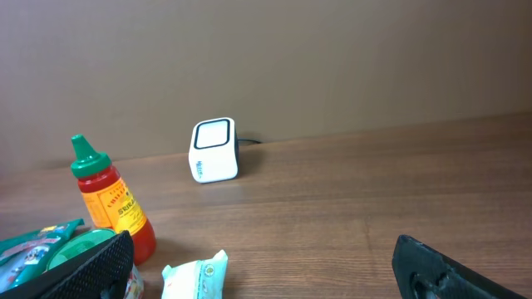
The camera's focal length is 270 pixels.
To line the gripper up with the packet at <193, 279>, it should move 7cm left and 16cm down.
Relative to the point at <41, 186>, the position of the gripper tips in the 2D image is lower.
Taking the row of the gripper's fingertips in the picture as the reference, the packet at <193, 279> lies below it.
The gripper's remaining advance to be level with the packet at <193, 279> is 12cm.
